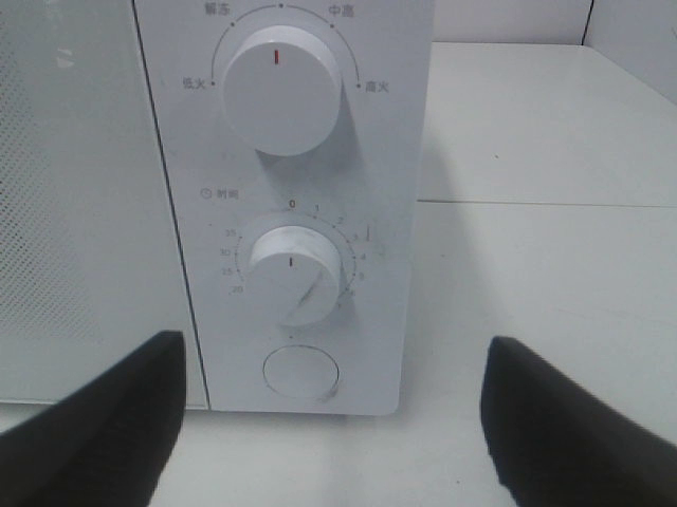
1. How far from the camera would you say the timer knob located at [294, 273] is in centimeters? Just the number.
19.6
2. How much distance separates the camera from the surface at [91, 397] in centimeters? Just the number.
9.0
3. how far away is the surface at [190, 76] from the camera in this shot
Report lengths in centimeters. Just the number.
17.6
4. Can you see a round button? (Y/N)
Y.
